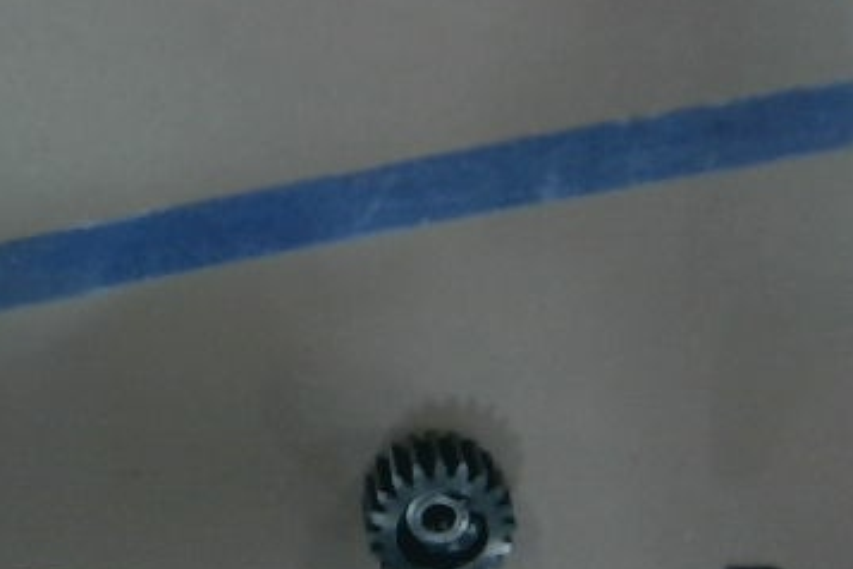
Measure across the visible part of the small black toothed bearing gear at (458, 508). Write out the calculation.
Real size: about 2.3 cm
Opposite edges: (365, 527), (511, 498)
Size in the image = sqrt((511 - 365)^2 + (527 - 498)^2) = 149 px
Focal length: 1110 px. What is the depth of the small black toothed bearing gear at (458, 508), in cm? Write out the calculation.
Depth = focal length * real size / size in the image = 1110 * 2.3 / 149 = 17.1 cm
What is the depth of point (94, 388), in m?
0.166
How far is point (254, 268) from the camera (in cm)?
16.2
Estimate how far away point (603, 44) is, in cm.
15.5
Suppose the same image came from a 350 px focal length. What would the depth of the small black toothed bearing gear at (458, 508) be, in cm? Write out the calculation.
Depth = focal length * real size / size in the image = 350 * 2.3 / 149 = 5.4 cm
